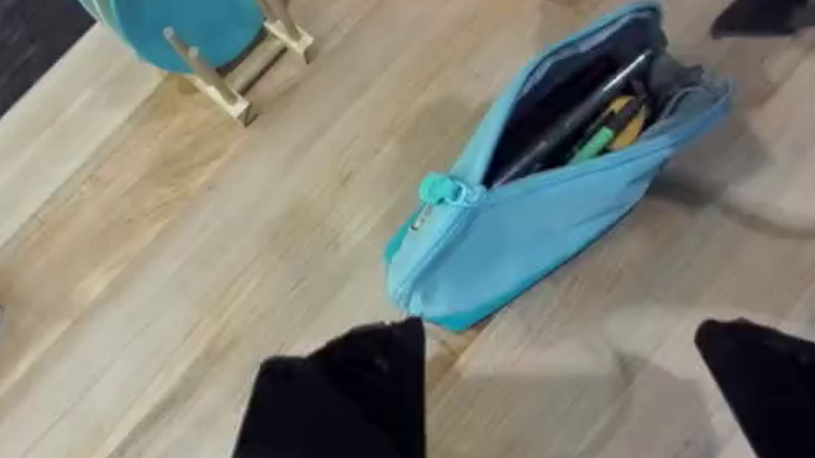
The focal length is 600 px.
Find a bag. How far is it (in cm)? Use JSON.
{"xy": [488, 236], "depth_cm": 33.4}
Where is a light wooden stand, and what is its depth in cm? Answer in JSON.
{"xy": [224, 88], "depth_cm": 42.1}
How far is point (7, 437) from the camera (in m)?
0.418
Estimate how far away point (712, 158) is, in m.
0.399
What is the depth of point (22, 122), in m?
0.476
